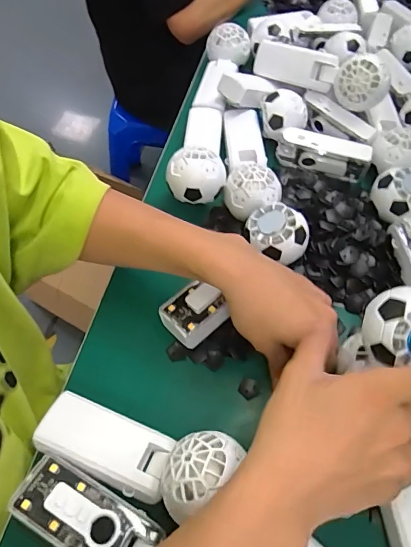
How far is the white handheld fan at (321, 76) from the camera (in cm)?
51.8
